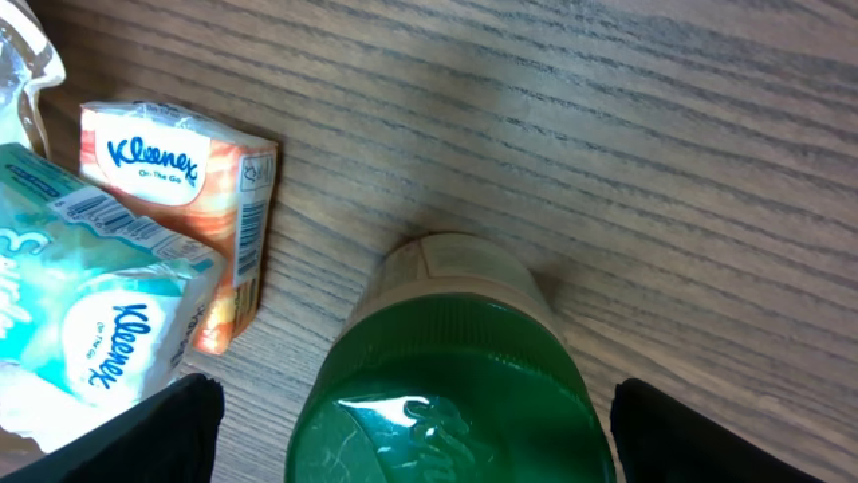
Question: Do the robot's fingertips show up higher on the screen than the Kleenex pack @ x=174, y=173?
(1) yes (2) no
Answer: 2

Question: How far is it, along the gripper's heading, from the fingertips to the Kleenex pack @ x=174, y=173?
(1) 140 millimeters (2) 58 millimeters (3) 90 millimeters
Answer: 2

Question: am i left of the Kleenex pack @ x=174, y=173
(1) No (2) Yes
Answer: 1

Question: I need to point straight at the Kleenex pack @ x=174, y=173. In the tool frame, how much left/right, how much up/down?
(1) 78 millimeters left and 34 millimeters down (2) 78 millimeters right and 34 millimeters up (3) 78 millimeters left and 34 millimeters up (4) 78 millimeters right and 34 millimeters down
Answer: 3

